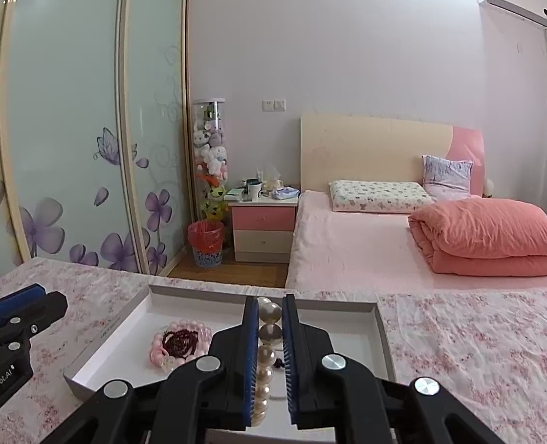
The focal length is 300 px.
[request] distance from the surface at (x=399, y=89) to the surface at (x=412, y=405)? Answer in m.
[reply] 2.37 metres
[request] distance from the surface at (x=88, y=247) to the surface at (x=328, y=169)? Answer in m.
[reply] 1.65 metres
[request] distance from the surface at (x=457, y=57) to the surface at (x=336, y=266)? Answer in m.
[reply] 2.02 metres
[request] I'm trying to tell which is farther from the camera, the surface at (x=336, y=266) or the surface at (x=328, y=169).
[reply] the surface at (x=328, y=169)
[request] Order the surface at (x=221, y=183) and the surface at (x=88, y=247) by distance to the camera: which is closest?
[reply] the surface at (x=88, y=247)
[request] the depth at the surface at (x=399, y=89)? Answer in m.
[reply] 1.98 metres
